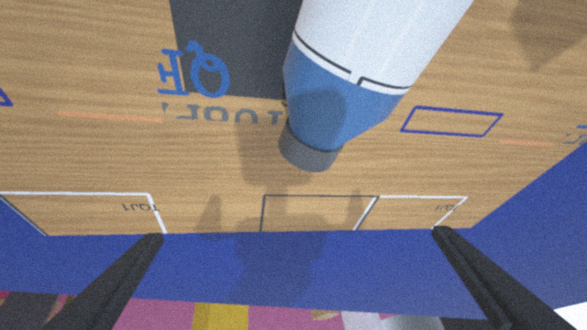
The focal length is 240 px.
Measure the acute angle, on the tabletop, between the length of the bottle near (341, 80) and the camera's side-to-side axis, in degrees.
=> 71°
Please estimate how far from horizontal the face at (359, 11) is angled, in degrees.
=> 36°
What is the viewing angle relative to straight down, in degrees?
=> 46°
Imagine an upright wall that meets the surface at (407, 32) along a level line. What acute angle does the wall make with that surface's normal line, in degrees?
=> 0°
